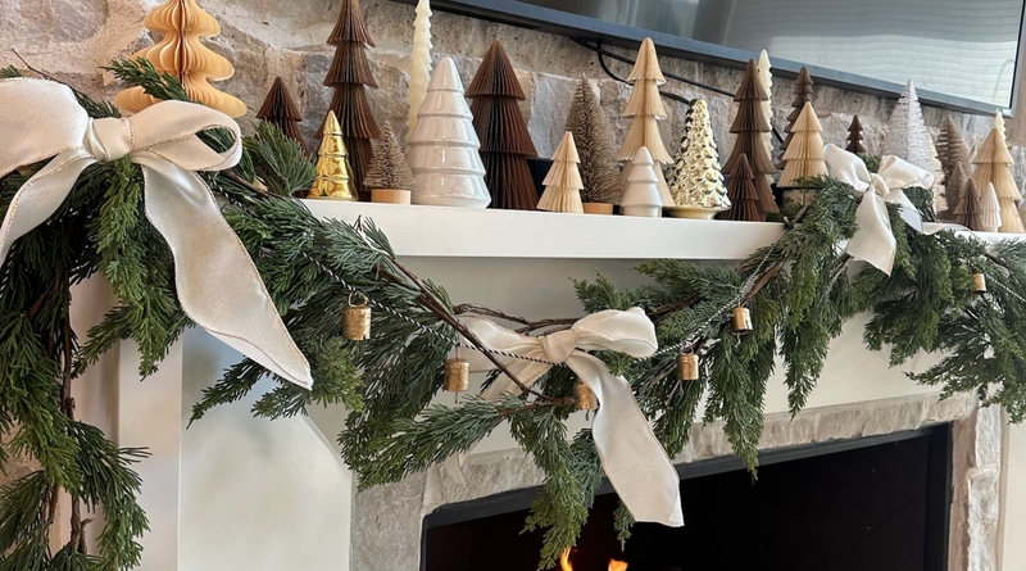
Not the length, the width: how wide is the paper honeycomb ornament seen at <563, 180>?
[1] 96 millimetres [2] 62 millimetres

2

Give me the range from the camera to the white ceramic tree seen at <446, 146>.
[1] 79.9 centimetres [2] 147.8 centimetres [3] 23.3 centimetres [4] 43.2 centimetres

2

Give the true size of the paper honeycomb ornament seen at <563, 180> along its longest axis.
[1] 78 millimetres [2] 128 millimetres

2

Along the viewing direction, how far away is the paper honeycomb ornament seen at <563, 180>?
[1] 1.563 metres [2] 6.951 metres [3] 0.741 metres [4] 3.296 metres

1

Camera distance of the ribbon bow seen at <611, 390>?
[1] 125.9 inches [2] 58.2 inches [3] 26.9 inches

2

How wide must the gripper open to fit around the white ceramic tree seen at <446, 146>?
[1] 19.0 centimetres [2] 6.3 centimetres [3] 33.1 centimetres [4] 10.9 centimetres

4

